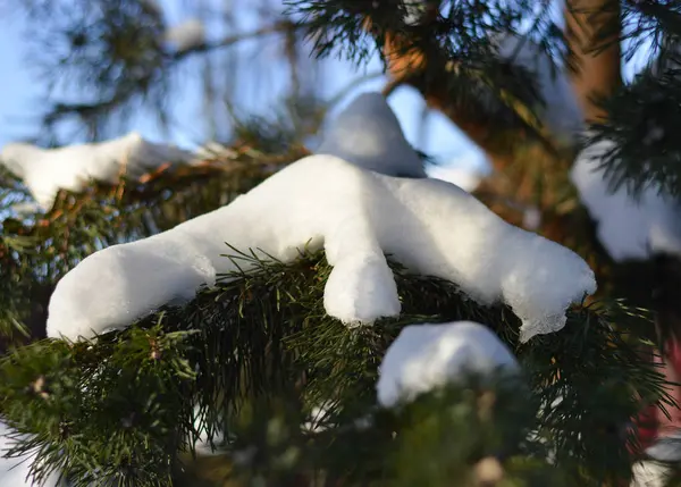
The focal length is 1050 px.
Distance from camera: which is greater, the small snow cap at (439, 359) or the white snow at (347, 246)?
the white snow
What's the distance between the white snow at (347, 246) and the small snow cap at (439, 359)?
approx. 0.183 m
